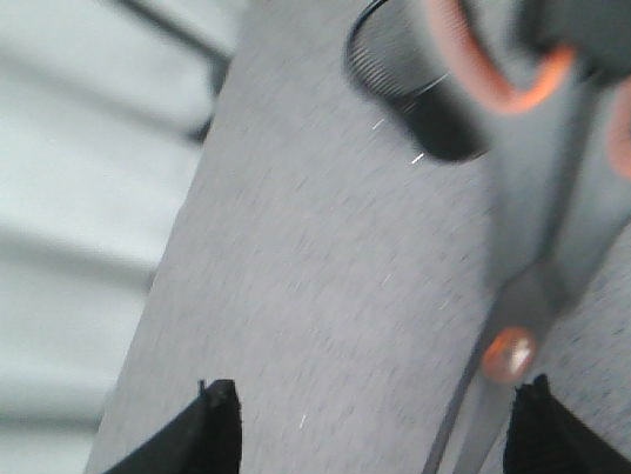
Tool tip up/down in camera frame to the scissors: up
the scissors lateral side: right
fingertips to the scissors along approach axis (m): 0.097
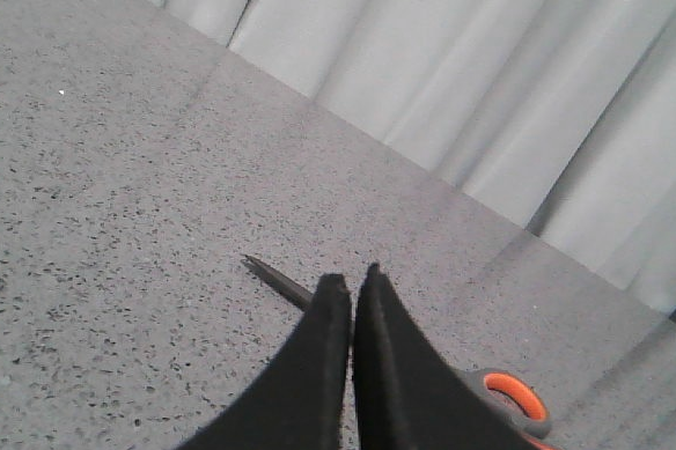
Tool tip up/down in camera frame to the scissors: down
the scissors lateral side: right
fingertips to the scissors along approach axis (m): 0.161
